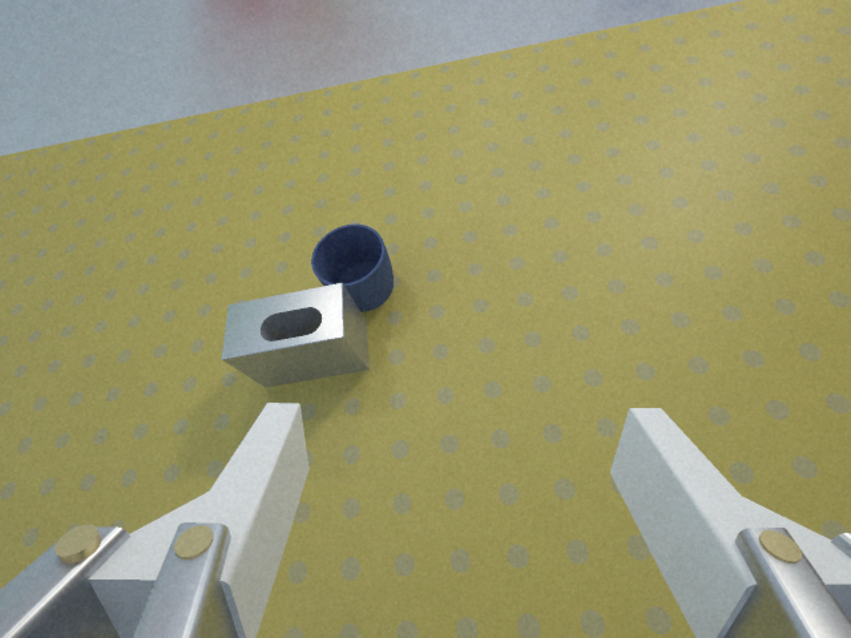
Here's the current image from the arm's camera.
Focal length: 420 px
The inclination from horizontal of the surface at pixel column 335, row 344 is 88 degrees.
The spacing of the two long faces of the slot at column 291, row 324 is 0.018m.
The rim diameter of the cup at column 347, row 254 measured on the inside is 0.044m.
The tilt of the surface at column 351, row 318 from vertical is 0 degrees.
